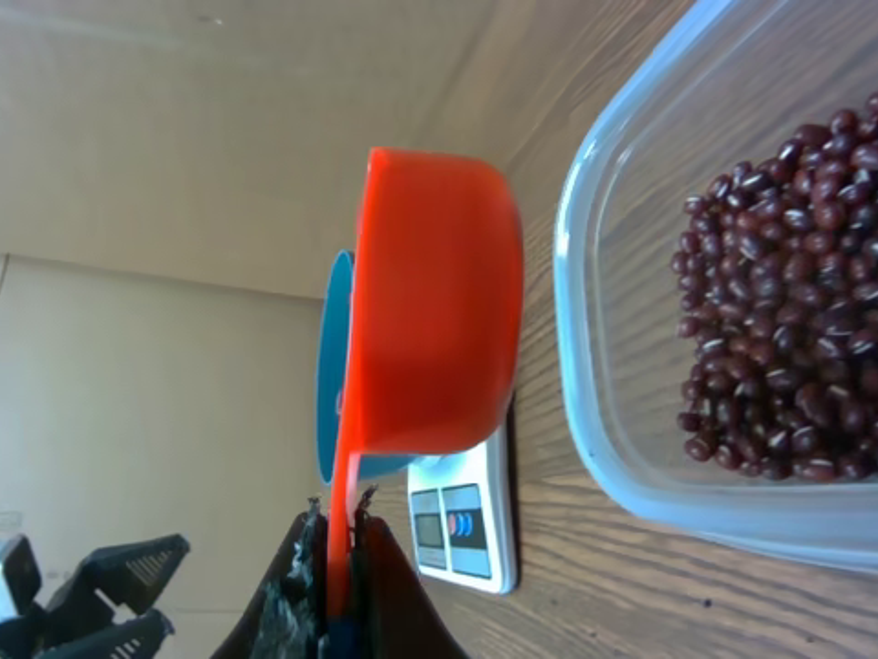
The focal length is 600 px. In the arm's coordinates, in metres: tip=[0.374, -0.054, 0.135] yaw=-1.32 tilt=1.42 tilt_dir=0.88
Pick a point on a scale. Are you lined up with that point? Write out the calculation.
Scale: pixel (460, 484)
Spot straight below the gripper: (748, 562)
Offset right in the image ≈ -0.266 m
Offset up in the image ≈ 0.082 m
Image right, in the arm's axes = (cos(yaw), sin(yaw)) = (cos(-1.32), sin(-1.32)) = (0.248, -0.969)
Image up, in the arm's axes = (-sin(yaw), cos(yaw)) = (0.969, 0.248)
Move = offset right × image right + offset up × image up = -0.266 × (0.248, -0.969) + 0.082 × (0.969, 0.248) = (0.013, 0.278) m
New position = tip + move = (0.374, -0.054) + (0.013, 0.278) = (0.387, 0.224) m
Distance to move = √(0.013² + 0.278²) = 0.278 m
Lined up (within 0.02 m)? 0.278 ≥ 0.02, so no
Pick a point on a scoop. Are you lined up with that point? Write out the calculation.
Scoop: pixel (439, 244)
Spot straight below the gripper: (748, 562)
Offset right in the image ≈ 0.025 m (measured parallel to the ground, though from here the point appears left of the landing spot)
Offset up in the image ≈ 0.042 m
Image right, in the arm's axes = (cos(yaw), sin(yaw)) = (cos(-1.32), sin(-1.32)) = (0.248, -0.969)
Image up, in the arm's axes = (-sin(yaw), cos(yaw)) = (0.969, 0.248)
Move = offset right × image right + offset up × image up = 0.025 × (0.248, -0.969) + 0.042 × (0.969, 0.248) = (0.047, -0.014) m
New position = tip + move = (0.374, -0.054) + (0.047, -0.014) = (0.421, -0.068) m
Distance to move = √(0.047² + (-0.014)²) = 0.049 m
Lined up (within 0.02 m)? 0.049 ≥ 0.02, so no
